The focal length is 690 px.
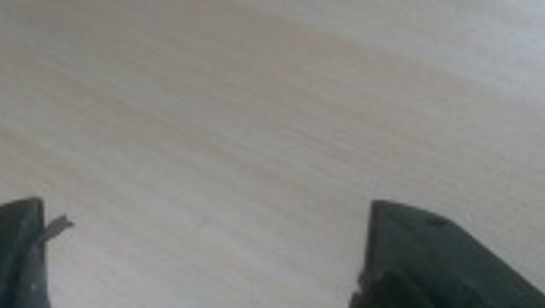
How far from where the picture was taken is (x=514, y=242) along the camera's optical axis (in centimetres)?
17.2

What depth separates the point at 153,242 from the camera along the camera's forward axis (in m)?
0.171

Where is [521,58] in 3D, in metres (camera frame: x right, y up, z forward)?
(0.068, 0.026, 0.211)

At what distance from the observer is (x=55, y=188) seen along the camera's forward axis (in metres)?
0.183

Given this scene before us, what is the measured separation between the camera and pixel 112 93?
0.676 feet

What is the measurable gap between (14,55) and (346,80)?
4.19 inches

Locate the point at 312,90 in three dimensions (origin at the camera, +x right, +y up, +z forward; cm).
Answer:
(1.0, 1.8, 20.5)

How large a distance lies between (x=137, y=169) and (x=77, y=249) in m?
0.029

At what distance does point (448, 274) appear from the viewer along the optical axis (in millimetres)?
84

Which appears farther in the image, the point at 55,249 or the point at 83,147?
the point at 83,147

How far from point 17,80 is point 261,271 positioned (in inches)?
4.09

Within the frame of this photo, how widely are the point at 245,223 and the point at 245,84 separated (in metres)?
0.050

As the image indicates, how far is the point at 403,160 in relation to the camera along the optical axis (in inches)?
7.40

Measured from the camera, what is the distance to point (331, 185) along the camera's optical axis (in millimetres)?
183

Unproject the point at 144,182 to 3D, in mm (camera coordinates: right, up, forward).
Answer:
(-35, -8, 184)

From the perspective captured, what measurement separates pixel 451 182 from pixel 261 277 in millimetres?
55

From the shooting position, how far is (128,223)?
175 millimetres

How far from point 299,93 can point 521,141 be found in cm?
5.9

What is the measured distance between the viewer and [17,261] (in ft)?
0.256
